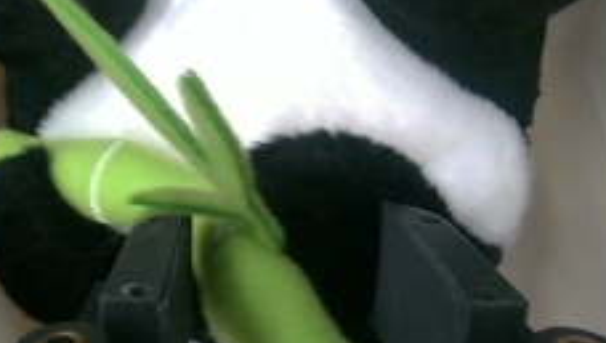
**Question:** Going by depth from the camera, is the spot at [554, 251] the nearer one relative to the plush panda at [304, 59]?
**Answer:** No

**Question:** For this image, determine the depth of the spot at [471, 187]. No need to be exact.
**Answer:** 0.11 m

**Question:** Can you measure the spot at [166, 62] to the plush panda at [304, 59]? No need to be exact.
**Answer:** 0.03 m

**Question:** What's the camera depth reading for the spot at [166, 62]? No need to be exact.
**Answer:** 0.12 m

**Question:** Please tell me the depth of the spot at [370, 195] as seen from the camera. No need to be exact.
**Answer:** 0.11 m

